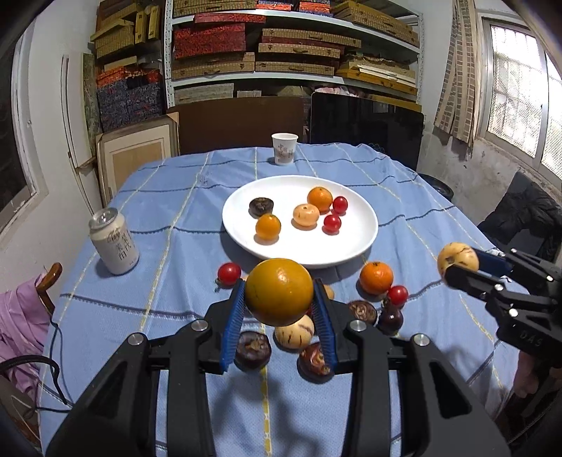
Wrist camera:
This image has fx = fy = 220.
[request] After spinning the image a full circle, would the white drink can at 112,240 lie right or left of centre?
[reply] left
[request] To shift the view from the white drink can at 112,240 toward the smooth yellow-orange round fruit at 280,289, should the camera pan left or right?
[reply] right
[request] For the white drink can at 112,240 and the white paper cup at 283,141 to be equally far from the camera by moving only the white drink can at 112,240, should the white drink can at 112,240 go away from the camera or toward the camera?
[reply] away from the camera
